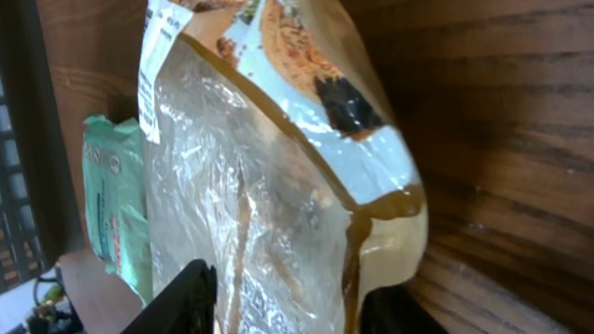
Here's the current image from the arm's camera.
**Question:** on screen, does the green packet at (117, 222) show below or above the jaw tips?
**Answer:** above

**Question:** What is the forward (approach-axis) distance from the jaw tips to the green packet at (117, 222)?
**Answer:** approximately 13.1 cm

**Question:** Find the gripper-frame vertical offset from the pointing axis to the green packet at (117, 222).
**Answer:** 8.2 cm down

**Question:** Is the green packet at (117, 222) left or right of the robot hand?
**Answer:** left

